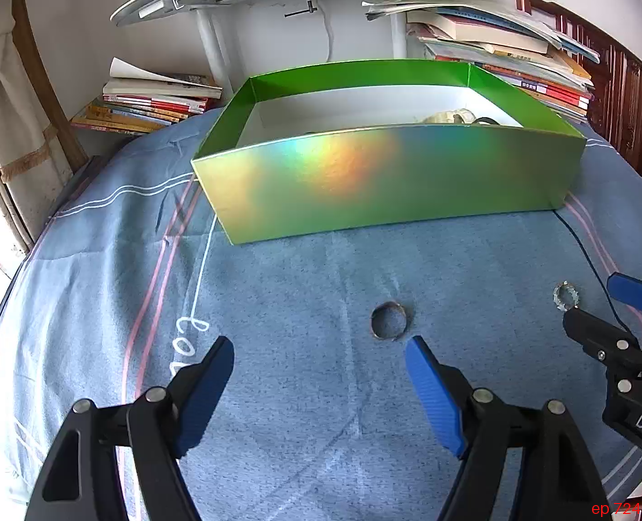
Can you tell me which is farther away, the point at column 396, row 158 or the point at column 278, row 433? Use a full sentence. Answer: Comparing the point at column 396, row 158 with the point at column 278, row 433, the object at greater depth is the point at column 396, row 158.
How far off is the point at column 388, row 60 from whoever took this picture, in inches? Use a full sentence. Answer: From the lens, the point at column 388, row 60 is about 10.0 inches away.
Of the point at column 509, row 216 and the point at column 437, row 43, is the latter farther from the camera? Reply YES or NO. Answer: YES
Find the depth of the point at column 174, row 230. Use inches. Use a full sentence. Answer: In this image, the depth of the point at column 174, row 230 is roughly 8.7 inches.
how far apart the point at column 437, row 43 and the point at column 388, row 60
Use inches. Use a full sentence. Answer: The distance of the point at column 437, row 43 from the point at column 388, row 60 is about 4.8 inches.
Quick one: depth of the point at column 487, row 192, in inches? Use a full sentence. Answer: The range from the camera to the point at column 487, row 192 is 6.5 inches.
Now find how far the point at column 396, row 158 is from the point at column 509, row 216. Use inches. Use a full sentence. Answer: The estimated distance from the point at column 396, row 158 to the point at column 509, row 216 is 4.4 inches.
